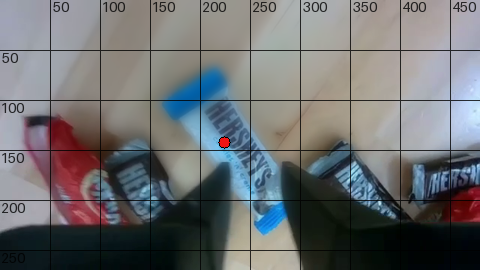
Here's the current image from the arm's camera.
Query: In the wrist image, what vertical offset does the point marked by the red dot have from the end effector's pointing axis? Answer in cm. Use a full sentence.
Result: Measured in the wrist cam image, the point marked by the red dot's vertical distance from the end effector's aim line is 0.9 cm up.
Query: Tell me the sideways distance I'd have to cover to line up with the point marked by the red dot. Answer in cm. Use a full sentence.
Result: The off-center distance of the point marked by the red dot from the gripper centerline is 1.7 cm left.
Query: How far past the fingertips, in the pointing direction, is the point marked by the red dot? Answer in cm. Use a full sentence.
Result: The along-axis distance from the fingertips to the point marked by the red dot works out to 1.5 cm.
